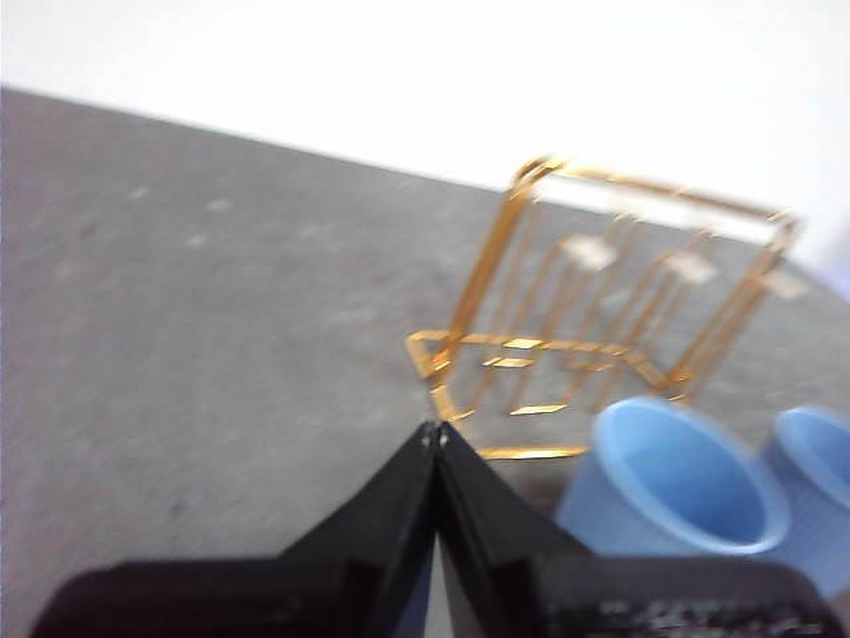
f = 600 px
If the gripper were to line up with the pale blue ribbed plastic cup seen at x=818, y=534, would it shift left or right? Should be right.
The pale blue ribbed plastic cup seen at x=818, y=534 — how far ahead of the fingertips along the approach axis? Close to 133 millimeters.
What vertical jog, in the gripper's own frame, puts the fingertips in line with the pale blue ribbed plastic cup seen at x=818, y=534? Move the gripper 137 millimeters down.
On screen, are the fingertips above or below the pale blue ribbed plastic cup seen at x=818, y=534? In the frame, the fingertips are above the pale blue ribbed plastic cup seen at x=818, y=534.
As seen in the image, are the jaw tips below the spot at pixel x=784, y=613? No.
